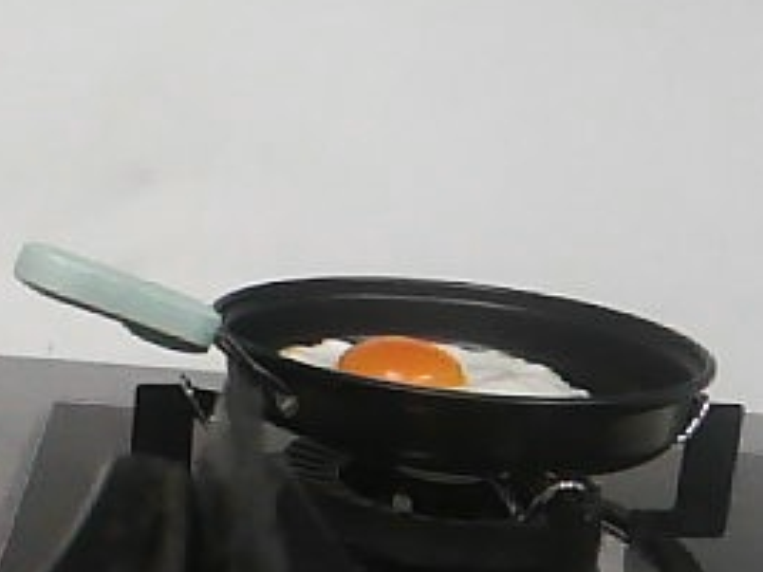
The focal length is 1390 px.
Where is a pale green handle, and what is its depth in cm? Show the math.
Position in the image: (115, 291)
Edge pixels: (19, 259), (214, 337)
Size in pixels = sqrt((214 - 19)^2 + (337 - 259)^2) = 210 px
Actual size: about 6.2 cm
Depth = focal length * actual size / size in pixels = 1390 * 6.2 / 210 = 41.0 cm
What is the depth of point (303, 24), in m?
0.726
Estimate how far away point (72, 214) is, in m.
0.745
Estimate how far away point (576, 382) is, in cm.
50.8
